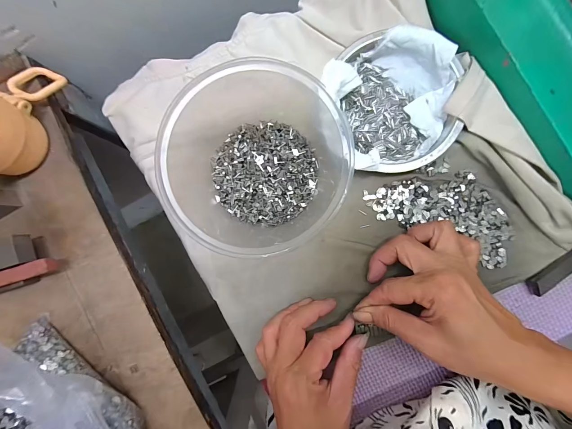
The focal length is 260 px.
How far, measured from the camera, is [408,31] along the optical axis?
225 mm

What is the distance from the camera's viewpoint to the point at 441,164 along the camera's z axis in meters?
0.246

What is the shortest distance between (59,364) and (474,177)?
39.4cm

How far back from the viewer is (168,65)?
27.4 centimetres

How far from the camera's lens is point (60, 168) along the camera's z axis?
0.239 metres

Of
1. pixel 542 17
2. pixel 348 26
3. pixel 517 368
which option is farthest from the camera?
pixel 348 26

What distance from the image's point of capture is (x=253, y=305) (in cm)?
25.6

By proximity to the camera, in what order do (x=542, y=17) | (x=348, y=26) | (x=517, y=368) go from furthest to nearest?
(x=348, y=26) > (x=542, y=17) > (x=517, y=368)

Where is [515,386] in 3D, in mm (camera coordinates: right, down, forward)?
(152, 114, 175)

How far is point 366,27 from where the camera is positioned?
0.828 ft

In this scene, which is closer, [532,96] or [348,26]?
[532,96]

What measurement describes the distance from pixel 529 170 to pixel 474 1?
0.464 feet

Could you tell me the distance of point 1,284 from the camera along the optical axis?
0.212m

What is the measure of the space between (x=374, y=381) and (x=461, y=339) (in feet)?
0.348

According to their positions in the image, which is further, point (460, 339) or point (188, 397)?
point (188, 397)

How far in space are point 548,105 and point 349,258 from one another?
19.3 centimetres

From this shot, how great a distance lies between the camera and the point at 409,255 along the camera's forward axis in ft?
0.713

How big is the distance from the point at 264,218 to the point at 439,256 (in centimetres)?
15.3

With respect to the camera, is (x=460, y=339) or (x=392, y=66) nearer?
(x=460, y=339)

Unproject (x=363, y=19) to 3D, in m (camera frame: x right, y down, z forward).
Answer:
(0.073, -0.185, 0.251)

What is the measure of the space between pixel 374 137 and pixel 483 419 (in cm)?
24.9

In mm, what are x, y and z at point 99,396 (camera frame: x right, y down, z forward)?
(-151, 147, 214)

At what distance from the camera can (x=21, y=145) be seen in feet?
0.709
